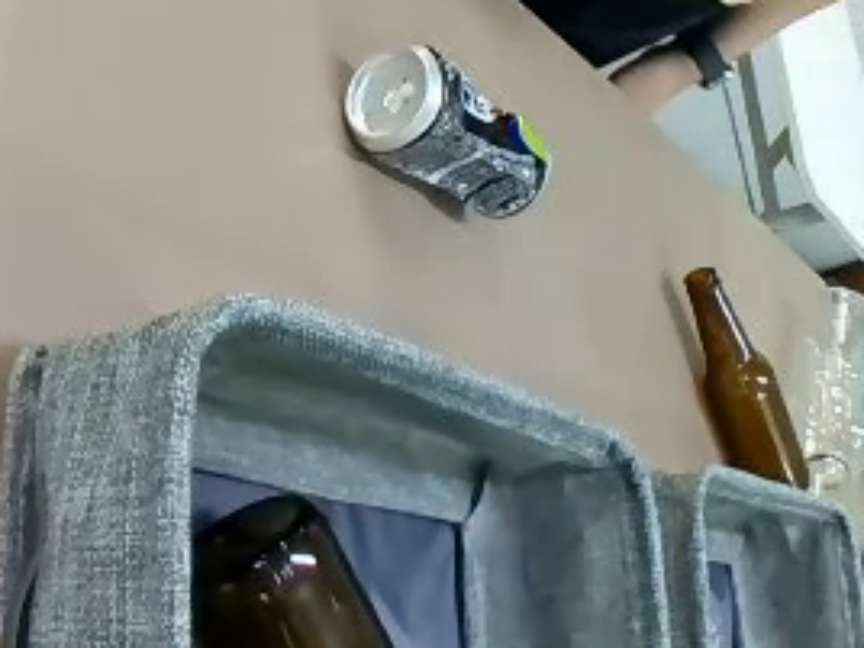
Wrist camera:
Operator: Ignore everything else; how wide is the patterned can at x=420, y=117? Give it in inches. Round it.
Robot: roughly 2 in
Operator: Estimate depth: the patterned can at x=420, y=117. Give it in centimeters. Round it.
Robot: roughly 50 cm
